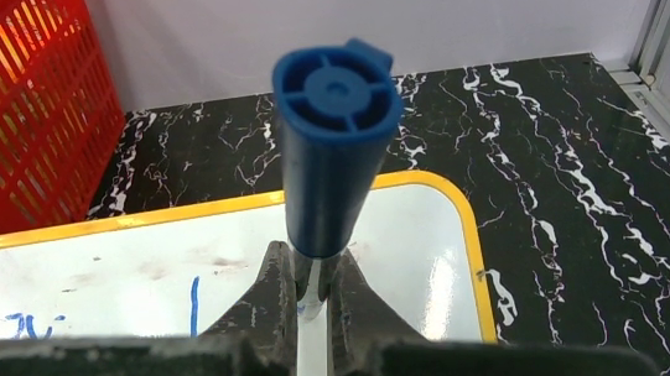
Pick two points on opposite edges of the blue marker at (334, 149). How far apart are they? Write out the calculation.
True size ≈ 1.3 cm
Opposite edges: (282, 155), (388, 144)
Size in the image = √((388 - 282)² + (155 - 144)²) = 107 px
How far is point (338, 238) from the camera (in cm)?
8.1
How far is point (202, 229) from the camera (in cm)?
20.2
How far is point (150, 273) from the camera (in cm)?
20.1
